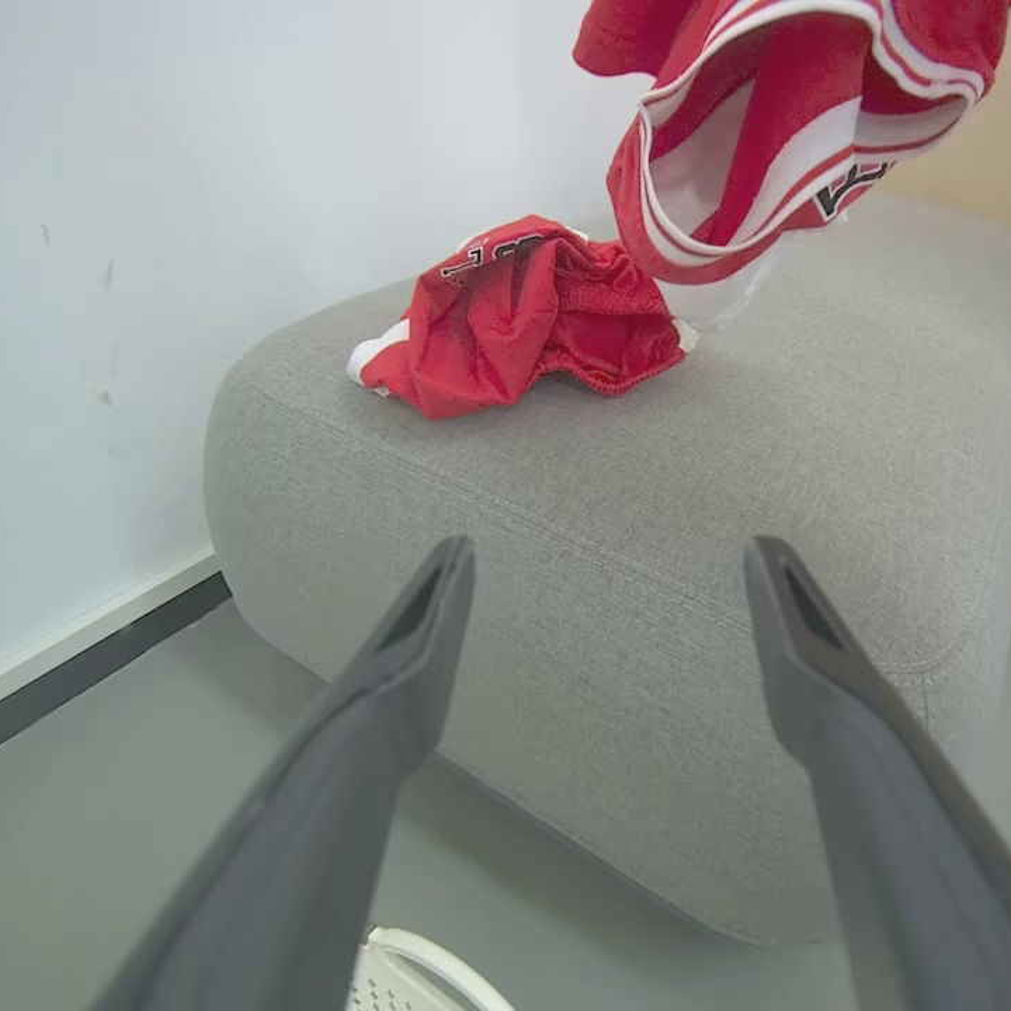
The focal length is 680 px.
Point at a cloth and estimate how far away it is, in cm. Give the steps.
Location: (537, 304)
Endpoints: (501, 226), (522, 391)
Span in the image = sqrt((522 - 501)**2 + (391 - 226)**2) = 166 px
Actual span ~ 9.4 cm
Distance from the camera = focal length * actual span / span in the image = 680 * 9.4 / 166 = 38.5 cm
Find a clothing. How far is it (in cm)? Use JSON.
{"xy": [810, 89], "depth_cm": 22.5}
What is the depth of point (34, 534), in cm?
53.4
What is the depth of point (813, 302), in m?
0.59
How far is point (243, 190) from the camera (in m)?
0.57
